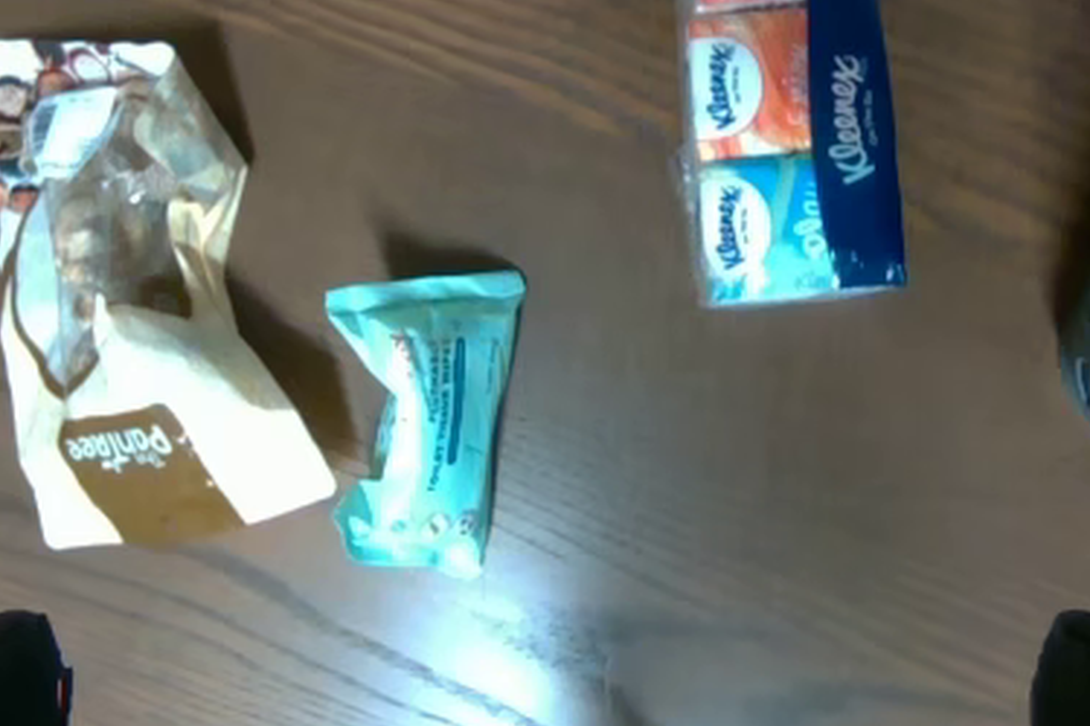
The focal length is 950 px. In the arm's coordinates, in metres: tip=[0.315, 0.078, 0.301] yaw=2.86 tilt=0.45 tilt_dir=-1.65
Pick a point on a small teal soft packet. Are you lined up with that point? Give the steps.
Small teal soft packet: pixel (428, 329)
Spot straight below the gripper: (577, 403)
Gap right in the picture ≈ -0.057 m
Gap up in the picture ≈ 0.031 m
Picture right, in the arm's axes = (cos(yaw), sin(yaw)) = (cos(2.86), sin(2.86)) = (-0.961, 0.278)
Picture up, in the arm's axes = (-sin(yaw), cos(yaw)) = (-0.278, -0.961)
Move = gap right * picture right + gap up * picture up = -0.057 * (-0.961, 0.278) + 0.031 * (-0.278, -0.961) = (0.046, -0.046) m
New position = tip + move = (0.315, 0.078) + (0.046, -0.046) = (0.361, 0.032) m
Length of the move = sqrt(0.046^2 + (-0.046)^2) = 0.065 m
Lined up (within 0.02 m)? 0.065 >= 0.02, so no
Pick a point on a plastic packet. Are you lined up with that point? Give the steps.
Plastic packet: pixel (789, 135)
Spot straight below the gripper: (577, 403)
Gap right in the picture ≈ 0.077 m
Gap up in the picture ≈ 0.102 m
Picture right, in the arm's axes = (cos(yaw), sin(yaw)) = (cos(2.86), sin(2.86)) = (-0.961, 0.278)
Picture up, in the arm's axes = (-sin(yaw), cos(yaw)) = (-0.278, -0.961)
Move = gap right * picture right + gap up * picture up = 0.077 * (-0.961, 0.278) + 0.102 * (-0.278, -0.961) = (-0.102, -0.077) m
New position = tip + move = (0.315, 0.078) + (-0.102, -0.077) = (0.213, 0.001) m
Length of the move = sqrt((-0.102)^2 + (-0.077)^2) = 0.128 m
Lined up (within 0.02 m)? 0.128 >= 0.02, so no
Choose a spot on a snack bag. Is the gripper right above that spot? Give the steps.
Snack bag: pixel (170, 454)
Spot straight below the gripper: (577, 403)
Gap right in the picture ≈ -0.165 m
Gap up in the picture ≈ -0.021 m
Picture right, in the arm's axes = (cos(yaw), sin(yaw)) = (cos(2.86), sin(2.86)) = (-0.961, 0.278)
Picture up, in the arm's axes = (-sin(yaw), cos(yaw)) = (-0.278, -0.961)
Move = gap right * picture right + gap up * picture up = -0.165 * (-0.961, 0.278) + (-0.021) * (-0.278, -0.961) = (0.164, -0.026) m
New position = tip + move = (0.315, 0.078) + (0.164, -0.026) = (0.479, 0.052) m
Length of the move = sqrt(0.164^2 + (-0.026)^2) = 0.166 m
Lined up (within 0.02 m)? 0.166 >= 0.02, so no
